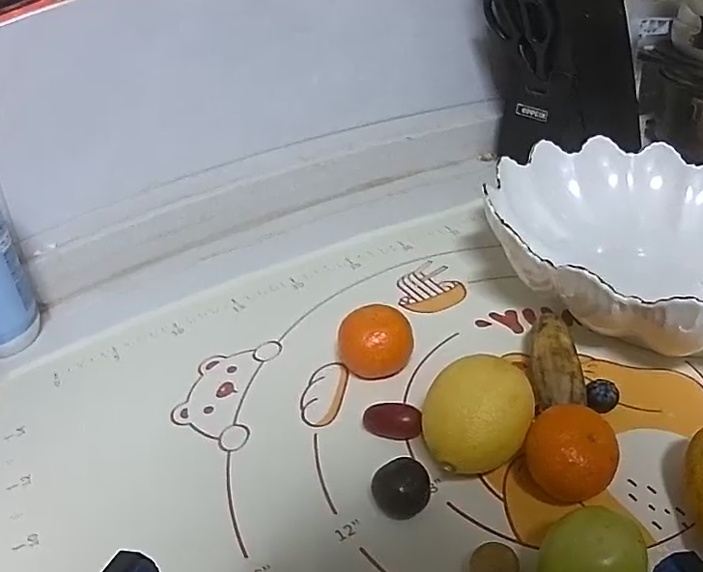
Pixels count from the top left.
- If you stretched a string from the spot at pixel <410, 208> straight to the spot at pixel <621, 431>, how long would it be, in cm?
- 31.5 centimeters
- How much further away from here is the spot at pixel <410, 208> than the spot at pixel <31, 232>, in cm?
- 9.4 centimeters
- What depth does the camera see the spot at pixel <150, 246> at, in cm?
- 51.6 centimeters
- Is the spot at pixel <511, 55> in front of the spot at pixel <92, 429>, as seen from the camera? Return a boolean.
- False
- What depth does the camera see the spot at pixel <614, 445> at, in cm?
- 25.4 centimeters
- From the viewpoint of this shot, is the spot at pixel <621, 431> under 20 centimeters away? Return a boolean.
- False
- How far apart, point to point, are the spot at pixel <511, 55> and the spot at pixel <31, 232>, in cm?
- 49.2 centimeters
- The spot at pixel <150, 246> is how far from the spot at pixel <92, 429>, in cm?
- 21.2 centimeters
